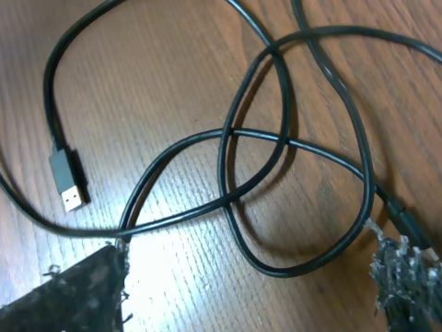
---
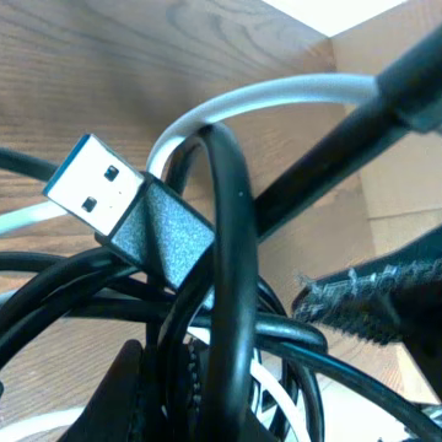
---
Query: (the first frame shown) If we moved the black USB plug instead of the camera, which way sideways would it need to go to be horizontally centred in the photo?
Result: right
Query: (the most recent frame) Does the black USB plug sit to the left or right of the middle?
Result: left
